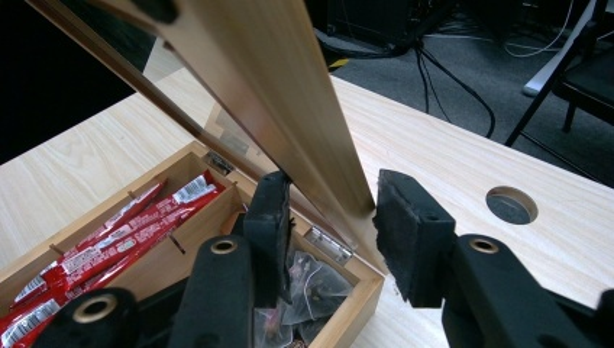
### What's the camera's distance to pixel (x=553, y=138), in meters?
1.239m

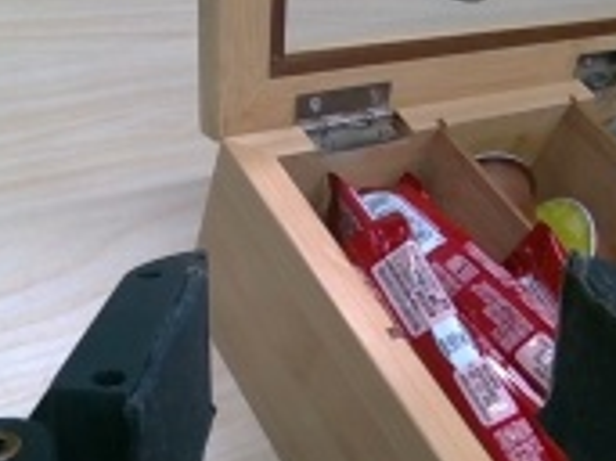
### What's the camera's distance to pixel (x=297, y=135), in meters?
0.247m

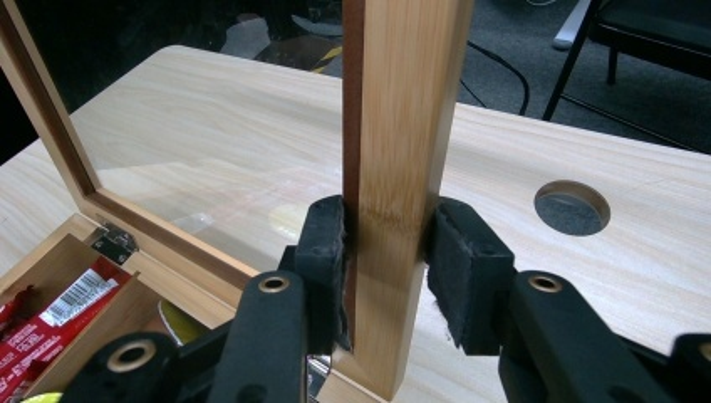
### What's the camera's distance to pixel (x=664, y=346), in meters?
0.204m

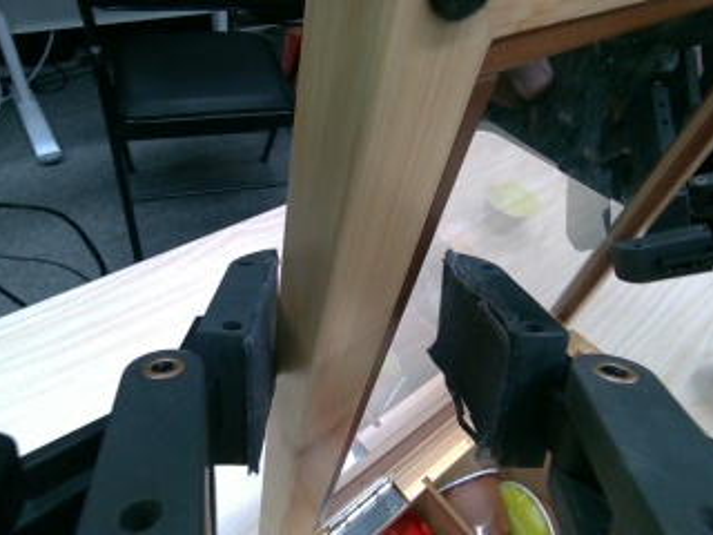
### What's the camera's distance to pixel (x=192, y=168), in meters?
1.518m

